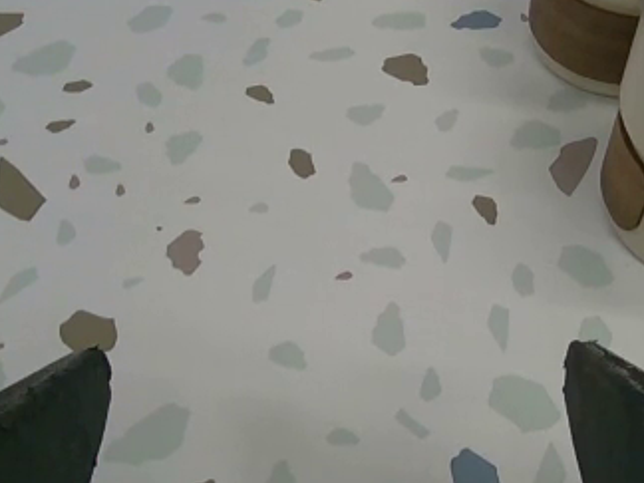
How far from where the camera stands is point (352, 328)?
23.2 centimetres

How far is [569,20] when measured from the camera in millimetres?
258

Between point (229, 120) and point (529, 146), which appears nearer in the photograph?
point (529, 146)

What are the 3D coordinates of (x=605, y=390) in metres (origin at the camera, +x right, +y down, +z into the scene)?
(0.046, 0.024, 0.123)

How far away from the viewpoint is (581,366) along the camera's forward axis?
0.138 metres

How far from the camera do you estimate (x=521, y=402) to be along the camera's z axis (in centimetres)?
21.4

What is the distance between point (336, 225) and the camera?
0.254m

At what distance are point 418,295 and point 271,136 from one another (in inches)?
3.30

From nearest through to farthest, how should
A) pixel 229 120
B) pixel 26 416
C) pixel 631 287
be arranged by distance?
1. pixel 26 416
2. pixel 631 287
3. pixel 229 120

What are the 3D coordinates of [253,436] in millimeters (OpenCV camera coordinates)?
(-19, 54, 217)

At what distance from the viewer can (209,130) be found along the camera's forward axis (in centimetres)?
28.4

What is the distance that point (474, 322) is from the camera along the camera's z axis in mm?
229

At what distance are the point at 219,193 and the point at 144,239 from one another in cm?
2.9

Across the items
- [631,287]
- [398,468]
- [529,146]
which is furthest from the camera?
[529,146]

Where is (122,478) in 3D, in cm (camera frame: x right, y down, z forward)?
(-5.4, 6.4, 21.4)

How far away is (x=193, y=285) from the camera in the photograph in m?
0.247

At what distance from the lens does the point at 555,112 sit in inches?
10.73

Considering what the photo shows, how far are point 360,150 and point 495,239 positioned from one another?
59mm

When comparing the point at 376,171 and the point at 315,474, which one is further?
the point at 376,171

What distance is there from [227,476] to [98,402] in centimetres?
7.3

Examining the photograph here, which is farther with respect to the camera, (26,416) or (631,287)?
(631,287)

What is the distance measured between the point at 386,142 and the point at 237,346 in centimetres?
9.0

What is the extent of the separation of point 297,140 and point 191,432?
10.9 cm
